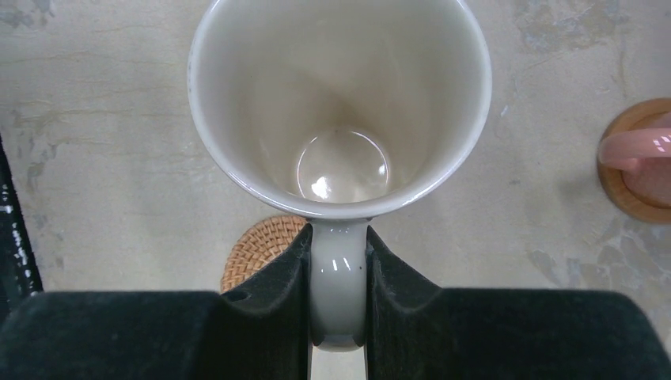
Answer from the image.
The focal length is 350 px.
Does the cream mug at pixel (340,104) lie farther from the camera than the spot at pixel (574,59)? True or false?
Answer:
false
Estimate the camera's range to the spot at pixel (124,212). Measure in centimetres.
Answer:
approx. 26.2 cm
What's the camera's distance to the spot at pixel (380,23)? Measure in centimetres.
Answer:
approx. 13.1 cm
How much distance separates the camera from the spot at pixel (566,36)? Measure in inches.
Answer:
approx. 9.9 in
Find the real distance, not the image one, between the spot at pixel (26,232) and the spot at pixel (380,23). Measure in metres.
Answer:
approx. 0.307 m
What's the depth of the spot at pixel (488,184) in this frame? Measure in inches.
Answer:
approx. 9.9 in
